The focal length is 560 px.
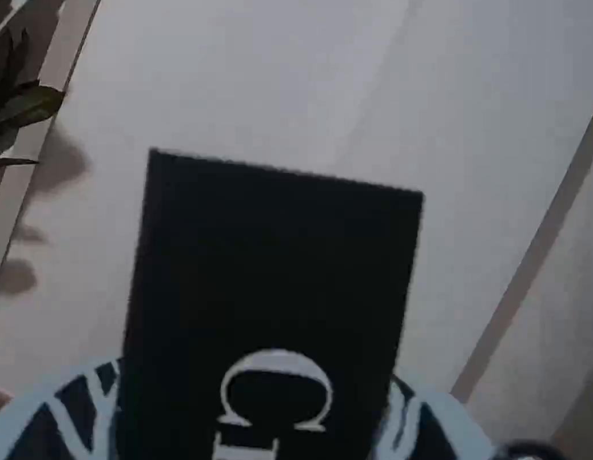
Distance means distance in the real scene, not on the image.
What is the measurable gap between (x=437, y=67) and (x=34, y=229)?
3.967ft

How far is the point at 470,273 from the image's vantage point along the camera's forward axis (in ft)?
4.634

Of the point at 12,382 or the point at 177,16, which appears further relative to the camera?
the point at 12,382

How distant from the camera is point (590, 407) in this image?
1700 mm

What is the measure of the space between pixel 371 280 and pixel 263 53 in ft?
4.837

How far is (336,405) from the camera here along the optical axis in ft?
0.300

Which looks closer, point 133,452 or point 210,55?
point 133,452

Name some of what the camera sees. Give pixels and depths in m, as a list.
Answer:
- black book (265, 345): 0.088 m

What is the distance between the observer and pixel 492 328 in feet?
5.365

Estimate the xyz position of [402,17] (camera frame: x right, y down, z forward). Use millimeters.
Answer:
(289, -562, 1460)

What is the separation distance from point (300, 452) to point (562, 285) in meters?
1.721

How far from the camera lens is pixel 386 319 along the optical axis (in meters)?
0.092

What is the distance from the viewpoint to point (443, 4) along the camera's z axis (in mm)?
1283

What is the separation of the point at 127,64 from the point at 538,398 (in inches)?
61.27

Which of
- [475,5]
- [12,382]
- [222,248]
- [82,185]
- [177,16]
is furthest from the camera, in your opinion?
[12,382]

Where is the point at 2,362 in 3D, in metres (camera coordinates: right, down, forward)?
(-0.921, 0.428, 1.658)

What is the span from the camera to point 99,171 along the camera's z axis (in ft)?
5.067

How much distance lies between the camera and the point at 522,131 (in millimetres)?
1344
